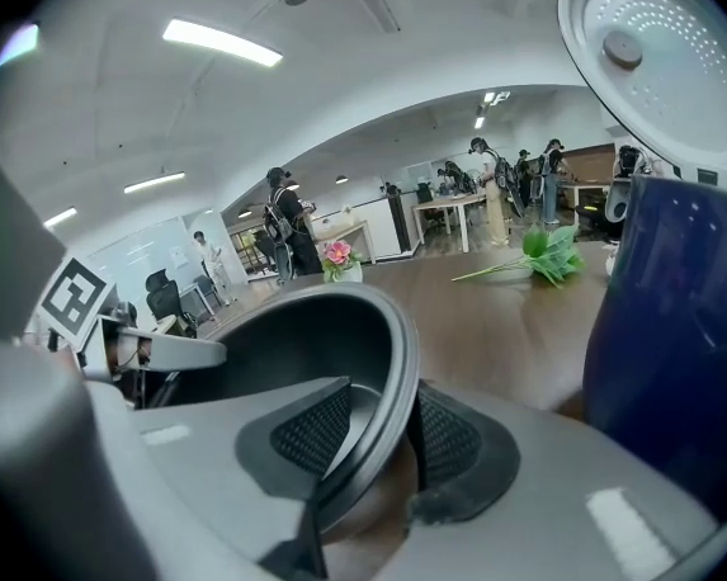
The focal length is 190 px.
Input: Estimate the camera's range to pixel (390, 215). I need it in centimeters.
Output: 267.7
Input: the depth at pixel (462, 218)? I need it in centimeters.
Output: 226.2
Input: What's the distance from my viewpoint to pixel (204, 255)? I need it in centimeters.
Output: 410.2
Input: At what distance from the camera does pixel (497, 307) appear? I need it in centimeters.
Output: 28.9
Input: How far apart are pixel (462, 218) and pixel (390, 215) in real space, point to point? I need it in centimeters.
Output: 102.7
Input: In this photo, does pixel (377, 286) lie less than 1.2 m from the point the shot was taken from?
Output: yes
